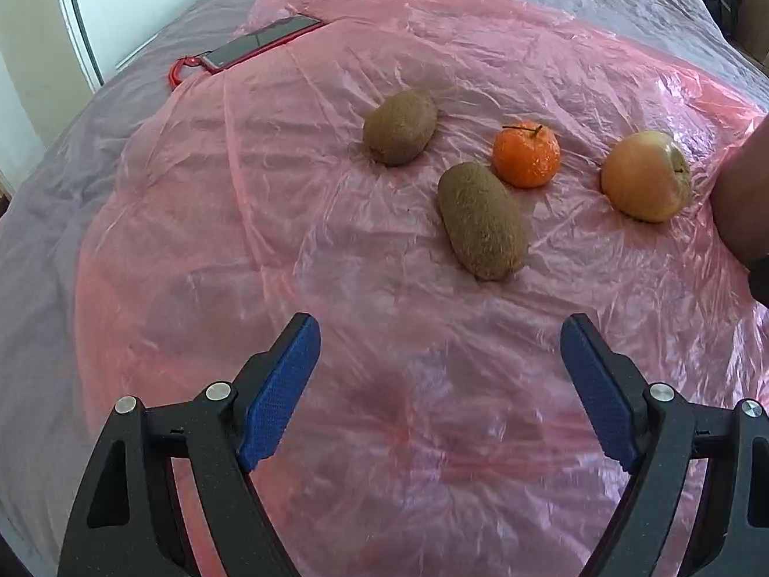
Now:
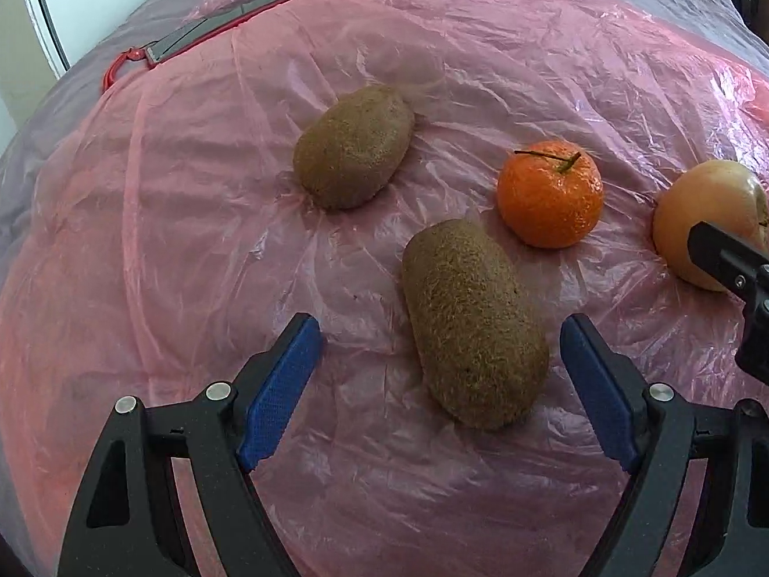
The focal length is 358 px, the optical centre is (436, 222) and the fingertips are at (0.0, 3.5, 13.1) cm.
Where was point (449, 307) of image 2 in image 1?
[469, 201]
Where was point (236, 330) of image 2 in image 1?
[332, 232]
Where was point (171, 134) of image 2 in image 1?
[259, 117]
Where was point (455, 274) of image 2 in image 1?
[472, 184]
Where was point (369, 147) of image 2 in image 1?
[414, 125]
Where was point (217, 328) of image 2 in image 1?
[317, 231]
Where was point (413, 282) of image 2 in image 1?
[446, 193]
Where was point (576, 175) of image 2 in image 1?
[540, 139]
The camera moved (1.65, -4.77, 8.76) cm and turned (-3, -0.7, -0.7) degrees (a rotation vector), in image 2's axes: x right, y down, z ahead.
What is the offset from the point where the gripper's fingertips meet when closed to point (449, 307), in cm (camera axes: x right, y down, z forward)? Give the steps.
Match in image 1: (469, 201)
Lens distortion: small
Without the rotation = (469, 201) rotated by (3, 0.7, 0.7) degrees = (474, 183)
Disparity in y = 183 - 307 = -124 px
Pixels from centre = 183 - 222 = -39 px
Depth = (focal length * move down - pixels from centre * move ahead) / disparity = (358 * (-4.77) - (-39) * 8.76) / (-124) = (-1707.66 - (-341.64)) / (-124) = -1366.02 / (-124) = 11.0 cm
Right of the camera = (x - centre x) * depth / focal length = (449 - 436) * 11.0 / 358 = 0.4 cm
Down from the camera = (y - centre y) * depth / focal length = (307 - 222) * 11.0 / 358 = 2.6 cm
From the fingertips = (right, down, depth) - fingertips = (0.4, 2.6, 11.0) - (0.0, 3.5, 13.1) = (0.4, -0.9, -2.1) cm
Is that point where the fingertips would close? maybe
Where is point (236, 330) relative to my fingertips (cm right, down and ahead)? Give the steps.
Match in image 1: (332, 232)
Lens distortion: too large to triangulate
Depth ~ 11.4 cm
Right of the camera ~ -7.5 cm
Down from the camera ~ 4.0 cm
From the fingertips = (right, down, depth) - fingertips = (-7.5, 4.0, 11.4) - (0.0, 3.5, 13.1) = (-7.5, 0.5, -1.7) cm
Is that point where the fingertips would close? no
